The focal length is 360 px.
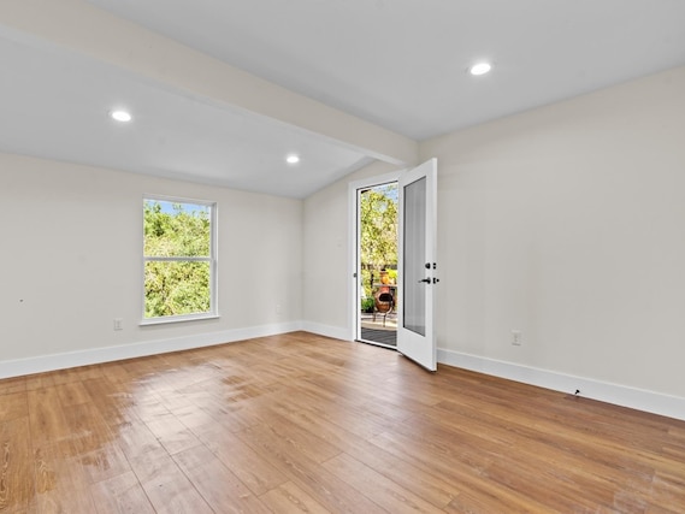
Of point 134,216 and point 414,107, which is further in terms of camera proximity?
point 134,216

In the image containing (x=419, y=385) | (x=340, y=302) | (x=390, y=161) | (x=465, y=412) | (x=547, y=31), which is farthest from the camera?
(x=340, y=302)

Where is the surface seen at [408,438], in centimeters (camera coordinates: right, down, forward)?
(41, 112, 219)

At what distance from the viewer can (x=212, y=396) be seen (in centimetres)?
290

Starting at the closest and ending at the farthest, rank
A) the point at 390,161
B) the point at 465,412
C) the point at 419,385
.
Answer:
the point at 465,412, the point at 419,385, the point at 390,161

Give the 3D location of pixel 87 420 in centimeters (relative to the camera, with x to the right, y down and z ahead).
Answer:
(-175, 113, 246)

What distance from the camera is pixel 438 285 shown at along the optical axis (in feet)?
12.5

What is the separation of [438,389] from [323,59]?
2.73 meters

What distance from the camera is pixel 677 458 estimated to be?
1969mm

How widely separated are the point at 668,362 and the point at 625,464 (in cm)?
104

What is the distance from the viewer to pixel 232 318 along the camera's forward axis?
5.00 m

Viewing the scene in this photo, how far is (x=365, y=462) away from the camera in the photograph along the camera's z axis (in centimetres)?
192

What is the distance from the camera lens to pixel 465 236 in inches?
143

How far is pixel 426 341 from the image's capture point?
3.59 meters

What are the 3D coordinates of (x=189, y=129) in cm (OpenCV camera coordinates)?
(-142, -118, 330)

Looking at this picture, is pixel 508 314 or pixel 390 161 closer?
pixel 508 314

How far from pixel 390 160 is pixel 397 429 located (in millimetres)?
2667

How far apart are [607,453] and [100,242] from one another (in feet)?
15.6

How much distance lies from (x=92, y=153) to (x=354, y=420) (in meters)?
3.57

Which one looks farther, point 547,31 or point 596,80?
point 596,80

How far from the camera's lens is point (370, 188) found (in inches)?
194

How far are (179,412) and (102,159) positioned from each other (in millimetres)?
2780

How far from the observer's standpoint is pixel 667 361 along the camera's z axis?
8.19 feet
